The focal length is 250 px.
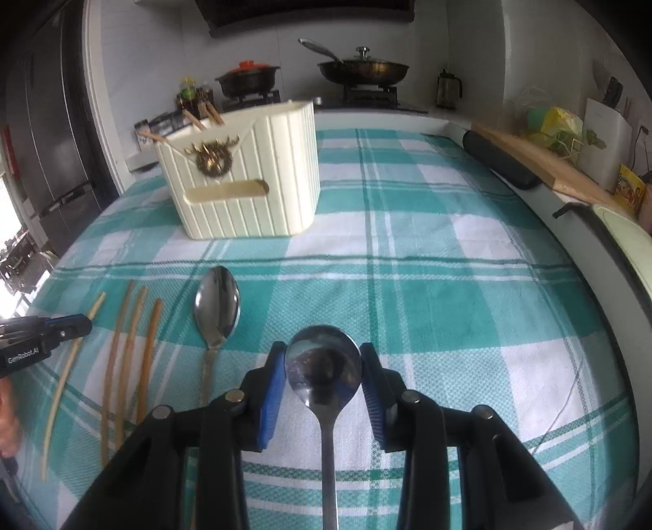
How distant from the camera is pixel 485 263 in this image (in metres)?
0.210

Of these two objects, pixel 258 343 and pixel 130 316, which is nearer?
pixel 258 343

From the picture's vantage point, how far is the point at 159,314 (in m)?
0.193

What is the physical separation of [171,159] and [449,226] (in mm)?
305

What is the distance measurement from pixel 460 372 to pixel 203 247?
275mm

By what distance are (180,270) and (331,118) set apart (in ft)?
1.769

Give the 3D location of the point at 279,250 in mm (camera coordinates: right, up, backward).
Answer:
(-42, 31, -244)

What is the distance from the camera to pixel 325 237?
252mm

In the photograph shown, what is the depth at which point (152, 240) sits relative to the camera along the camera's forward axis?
28.6cm

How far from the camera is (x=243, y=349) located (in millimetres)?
169

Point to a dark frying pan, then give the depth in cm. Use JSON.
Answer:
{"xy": [363, 69], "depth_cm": 56.0}

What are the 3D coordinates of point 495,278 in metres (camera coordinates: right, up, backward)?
(0.164, 0.003, -0.195)

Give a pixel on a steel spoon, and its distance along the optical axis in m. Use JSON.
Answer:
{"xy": [323, 366], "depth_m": 0.108}

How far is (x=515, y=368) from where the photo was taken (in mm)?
134

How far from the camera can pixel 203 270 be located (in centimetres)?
23.2

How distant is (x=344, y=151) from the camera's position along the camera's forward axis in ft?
1.470

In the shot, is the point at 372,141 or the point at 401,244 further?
the point at 372,141

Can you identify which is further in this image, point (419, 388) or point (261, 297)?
point (261, 297)

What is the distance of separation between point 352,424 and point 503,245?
0.246 meters
